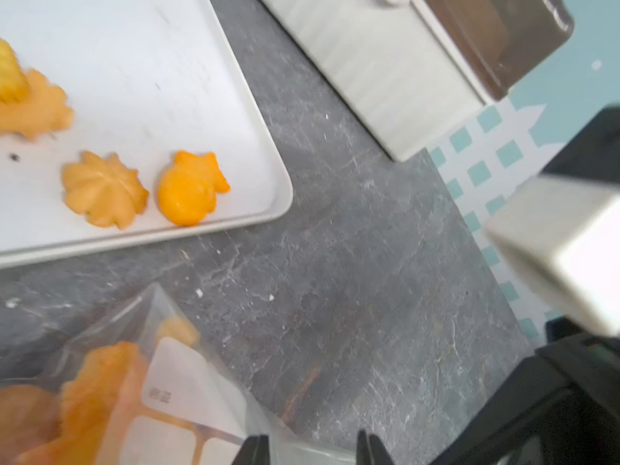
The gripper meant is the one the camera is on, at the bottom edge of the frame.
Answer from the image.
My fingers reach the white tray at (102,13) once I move 0.144 m to the left, 0.115 m up and 0.232 m forward.
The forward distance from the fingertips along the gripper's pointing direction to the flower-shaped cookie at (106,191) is 0.121 m.
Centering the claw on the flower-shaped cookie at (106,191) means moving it 0.107 m to the left and 0.029 m up.
